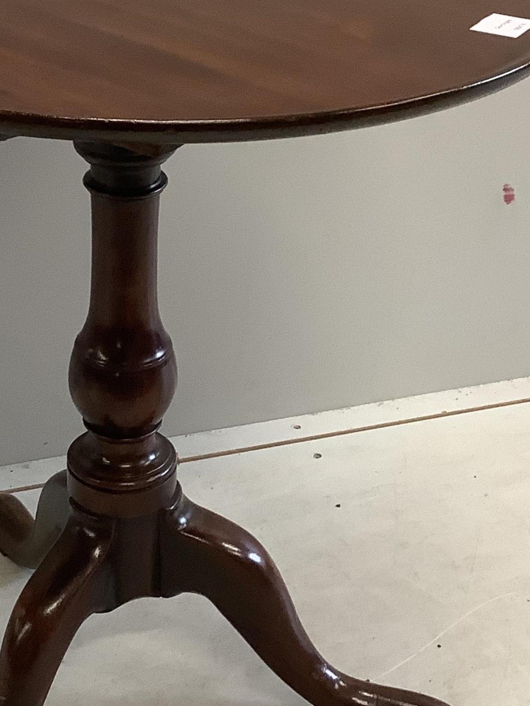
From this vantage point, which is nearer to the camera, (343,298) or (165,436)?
(165,436)

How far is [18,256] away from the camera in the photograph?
1842mm

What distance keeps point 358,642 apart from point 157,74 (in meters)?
0.92

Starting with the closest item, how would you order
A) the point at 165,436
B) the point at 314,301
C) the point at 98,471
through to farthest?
1. the point at 98,471
2. the point at 165,436
3. the point at 314,301

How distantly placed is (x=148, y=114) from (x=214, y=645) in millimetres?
935

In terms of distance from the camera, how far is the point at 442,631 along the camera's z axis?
1748 mm

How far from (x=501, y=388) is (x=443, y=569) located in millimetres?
478

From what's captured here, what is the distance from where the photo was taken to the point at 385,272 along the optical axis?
2076 millimetres

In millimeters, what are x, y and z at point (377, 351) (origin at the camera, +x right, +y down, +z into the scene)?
(165, -3, 2144)

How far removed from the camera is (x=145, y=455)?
145 centimetres

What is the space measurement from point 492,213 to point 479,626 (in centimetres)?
64

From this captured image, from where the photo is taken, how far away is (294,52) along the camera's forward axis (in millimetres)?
1047

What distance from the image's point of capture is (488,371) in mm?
2248

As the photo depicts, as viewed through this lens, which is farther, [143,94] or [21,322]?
[21,322]

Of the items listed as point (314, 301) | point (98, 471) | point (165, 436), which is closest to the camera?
point (98, 471)

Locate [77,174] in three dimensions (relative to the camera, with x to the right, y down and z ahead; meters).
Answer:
(-0.24, -0.23, 1.82)

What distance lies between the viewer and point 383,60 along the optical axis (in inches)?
41.0

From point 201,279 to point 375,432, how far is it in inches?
14.5

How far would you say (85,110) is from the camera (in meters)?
0.93

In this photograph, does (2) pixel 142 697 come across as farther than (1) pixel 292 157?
No

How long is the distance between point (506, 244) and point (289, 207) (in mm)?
372

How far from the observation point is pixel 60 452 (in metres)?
2.02

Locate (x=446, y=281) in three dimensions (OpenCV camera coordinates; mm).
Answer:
(266, -105, 2132)
